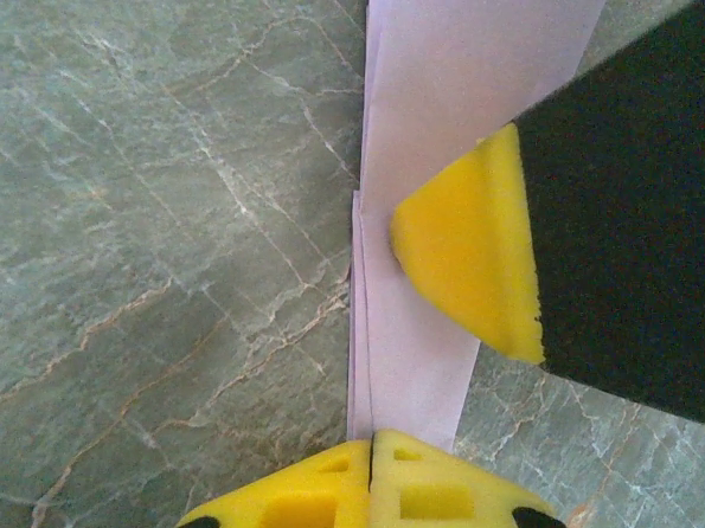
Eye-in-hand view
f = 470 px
(1) Give the horizontal offset in the image from the fingertips to the paper near <454, 65>. Measure in m.
Solution: Something like 0.016 metres to the right.
(2) How far in the gripper's pointing direction does the paper near <454, 65> lie beyond the fingertips? Measure in m.
Solution: The paper near <454, 65>: 0.048 metres.
(3) wrist view, fingers at the paper near <454, 65>, up or down?
Solution: Nudge it up.
